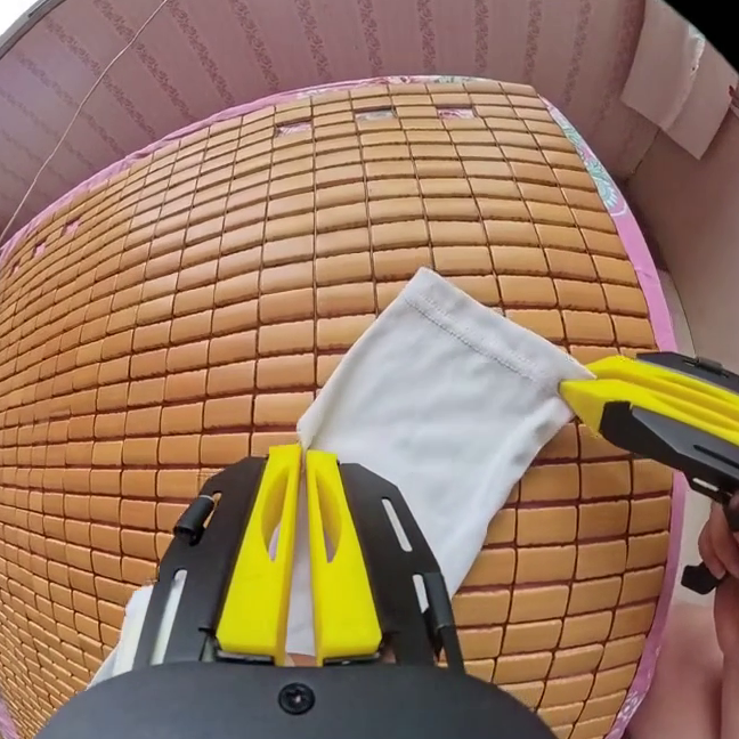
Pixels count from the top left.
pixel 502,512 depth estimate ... 7.3 in.
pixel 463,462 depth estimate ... 7.6 in.
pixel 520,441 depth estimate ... 7.5 in.
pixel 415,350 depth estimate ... 8.5 in.
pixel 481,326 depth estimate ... 8.4 in.
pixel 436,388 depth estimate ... 8.2 in.
